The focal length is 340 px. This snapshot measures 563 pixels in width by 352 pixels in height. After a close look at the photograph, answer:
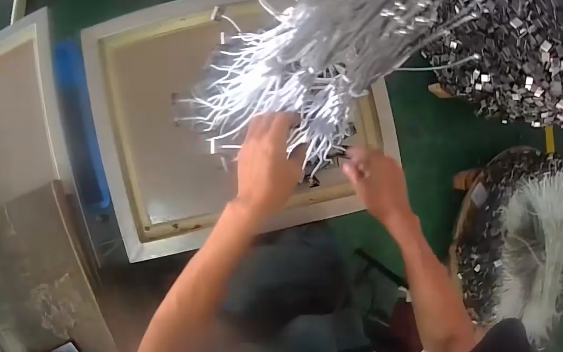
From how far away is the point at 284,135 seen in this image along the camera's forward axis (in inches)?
16.26

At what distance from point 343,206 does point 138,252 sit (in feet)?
1.54

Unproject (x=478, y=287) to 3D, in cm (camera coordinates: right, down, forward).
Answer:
(89.7, 47.1, 126.4)

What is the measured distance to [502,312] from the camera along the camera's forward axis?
50.79 inches

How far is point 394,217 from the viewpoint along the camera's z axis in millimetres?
437

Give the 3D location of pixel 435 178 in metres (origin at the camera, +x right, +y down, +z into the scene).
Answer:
(0.751, 0.000, 1.526)

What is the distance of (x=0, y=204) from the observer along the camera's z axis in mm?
557

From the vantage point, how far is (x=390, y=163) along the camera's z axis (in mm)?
457

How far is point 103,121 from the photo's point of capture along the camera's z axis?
65.0 centimetres

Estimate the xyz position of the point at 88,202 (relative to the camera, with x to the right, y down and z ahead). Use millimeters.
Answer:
(-439, 54, 680)

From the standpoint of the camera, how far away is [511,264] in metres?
1.27

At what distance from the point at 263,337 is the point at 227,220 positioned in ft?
0.46

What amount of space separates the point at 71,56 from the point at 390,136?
0.75 meters

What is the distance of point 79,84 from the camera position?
63.3 cm

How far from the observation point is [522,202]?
51.79 inches

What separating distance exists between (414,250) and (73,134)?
71.5 cm
